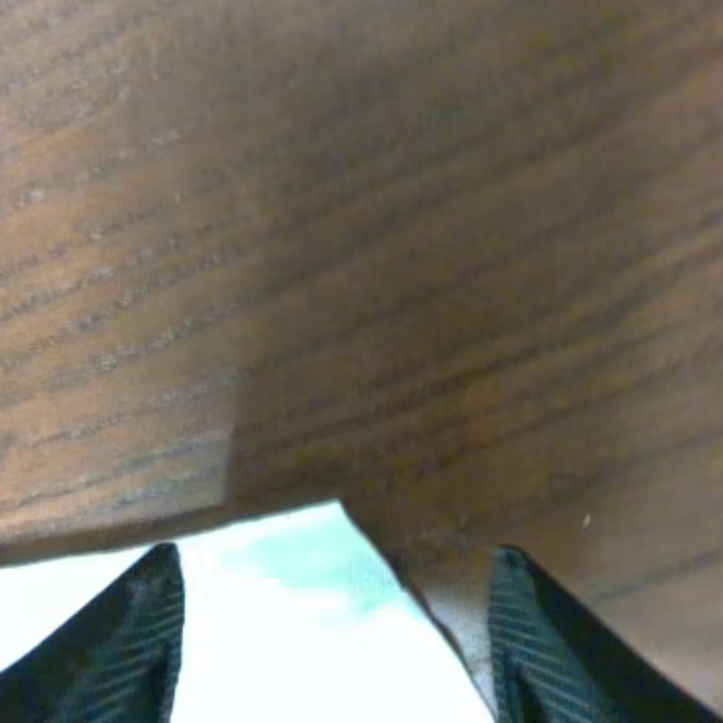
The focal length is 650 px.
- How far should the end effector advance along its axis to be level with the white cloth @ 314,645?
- Approx. 1.1 cm.
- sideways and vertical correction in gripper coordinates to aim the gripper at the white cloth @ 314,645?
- Left: 0.4 cm, then down: 2.2 cm.
